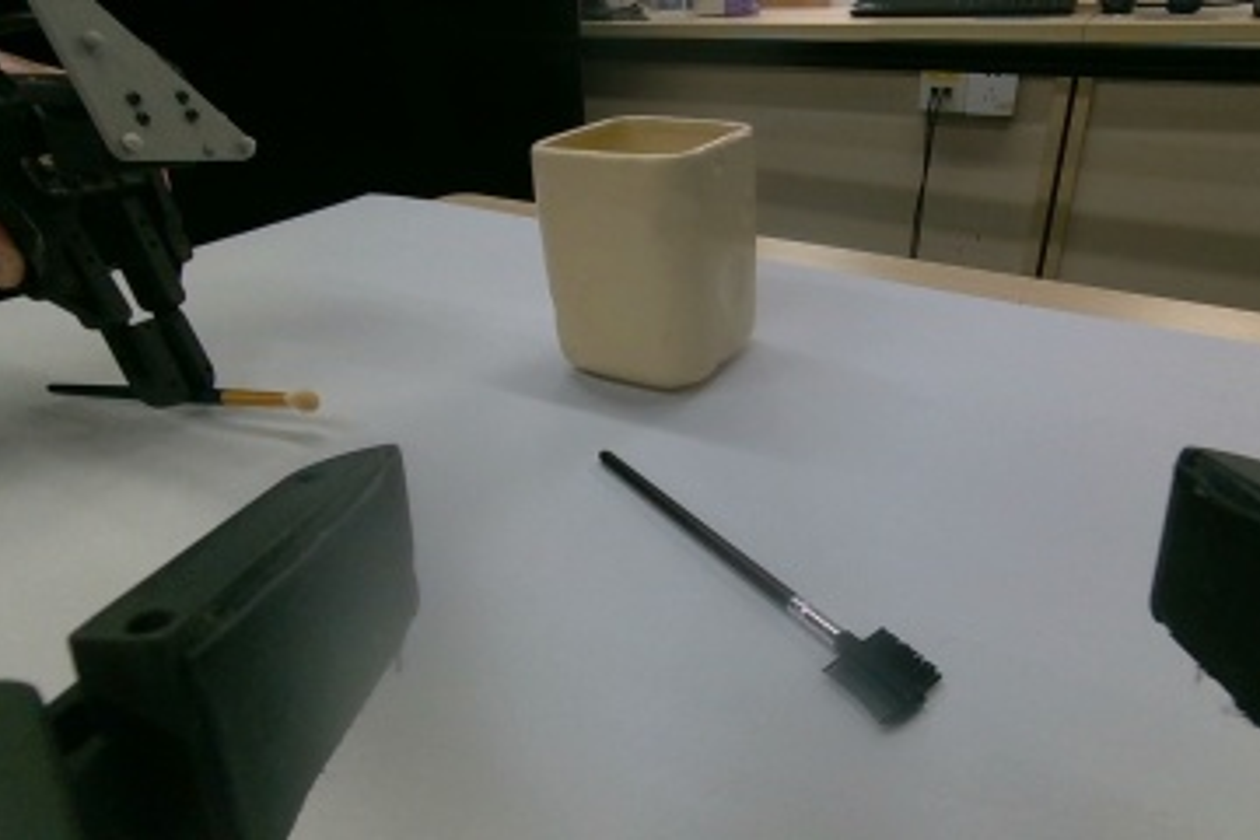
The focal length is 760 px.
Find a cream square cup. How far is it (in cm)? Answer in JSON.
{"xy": [645, 180], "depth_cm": 30.3}
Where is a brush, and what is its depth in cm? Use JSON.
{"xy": [887, 673], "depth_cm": 21.1}
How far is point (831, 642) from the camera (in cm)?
22.5
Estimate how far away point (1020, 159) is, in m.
1.394
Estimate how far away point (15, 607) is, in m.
0.251
